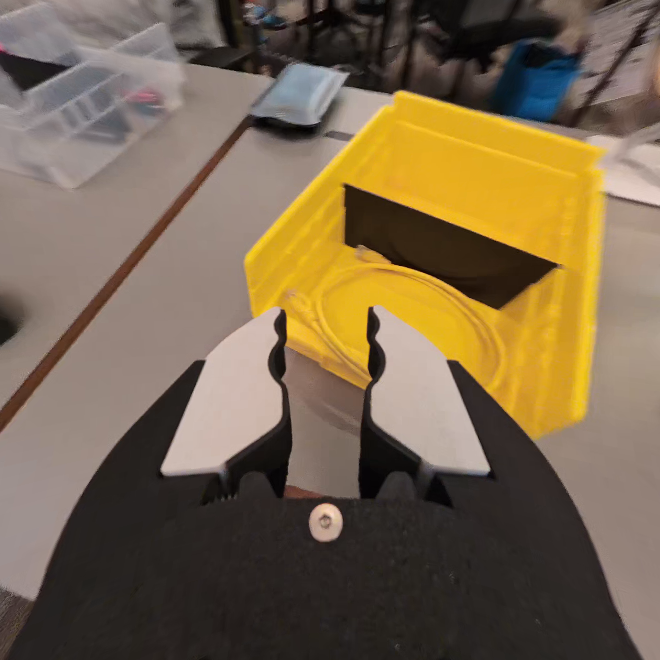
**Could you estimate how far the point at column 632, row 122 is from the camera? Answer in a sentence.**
The distance between the lens and the point at column 632, row 122 is 73.5 inches.

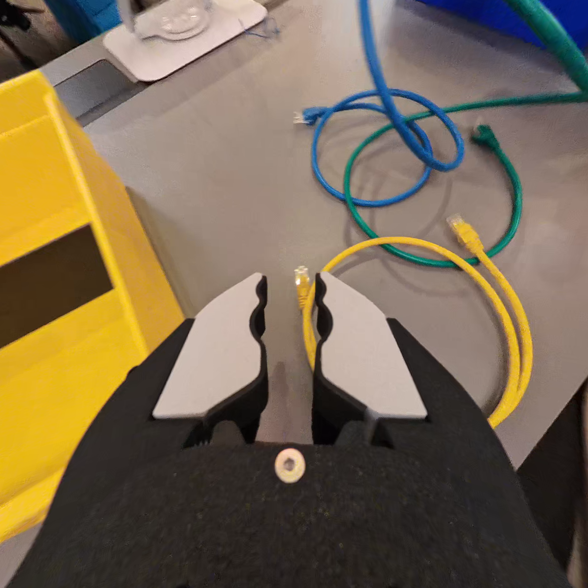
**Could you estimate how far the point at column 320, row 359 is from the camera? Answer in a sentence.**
The distance between the lens and the point at column 320, row 359 is 3.0 inches.

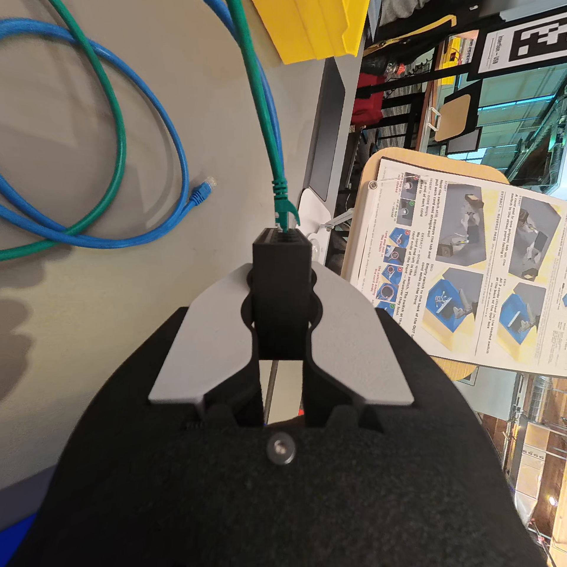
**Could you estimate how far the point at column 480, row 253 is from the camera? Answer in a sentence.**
The distance between the lens and the point at column 480, row 253 is 14.5 inches.

